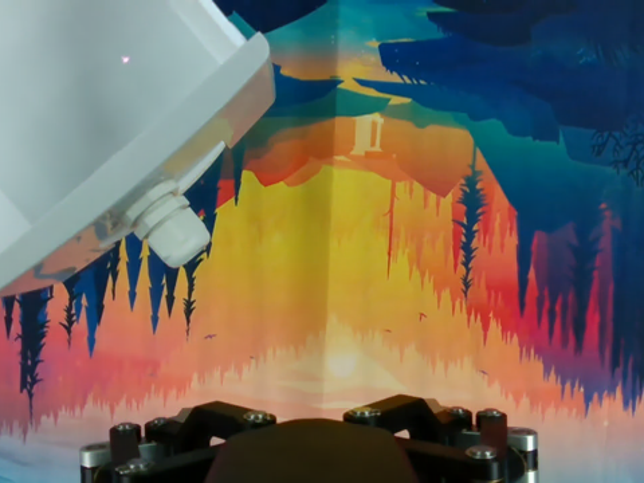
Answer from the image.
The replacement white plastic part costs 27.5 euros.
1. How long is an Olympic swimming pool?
50 metres
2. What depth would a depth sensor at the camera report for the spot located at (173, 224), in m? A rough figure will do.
0.27 meters
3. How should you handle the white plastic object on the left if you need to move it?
Grip its edge firmly and lift gently, without pulling on the fitting that sticks out of its side.
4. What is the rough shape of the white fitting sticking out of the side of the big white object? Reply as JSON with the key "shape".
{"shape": "cylinder"}
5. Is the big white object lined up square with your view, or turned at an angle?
Turned at an angle
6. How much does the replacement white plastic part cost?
27.5 euros
